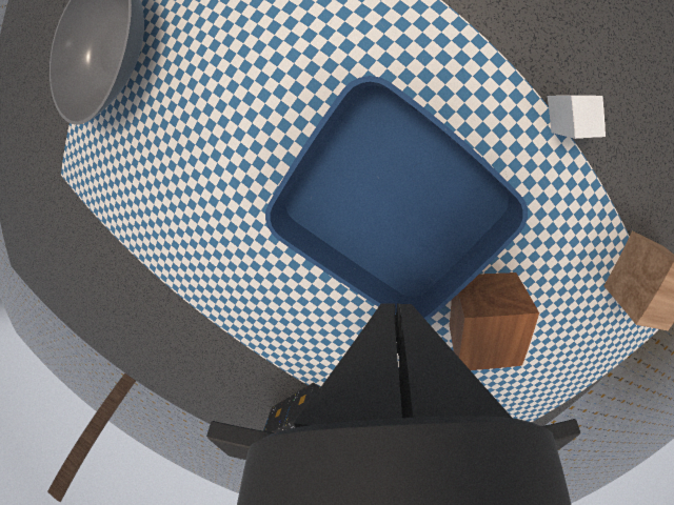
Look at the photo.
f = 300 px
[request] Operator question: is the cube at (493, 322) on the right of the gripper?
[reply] Yes.
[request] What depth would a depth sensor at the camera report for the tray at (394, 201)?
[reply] About 20.6 cm.
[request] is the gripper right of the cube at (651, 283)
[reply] No.
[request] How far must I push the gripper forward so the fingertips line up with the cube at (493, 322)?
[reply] About 4.2 cm.
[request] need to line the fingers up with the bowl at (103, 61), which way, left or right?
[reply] Left.
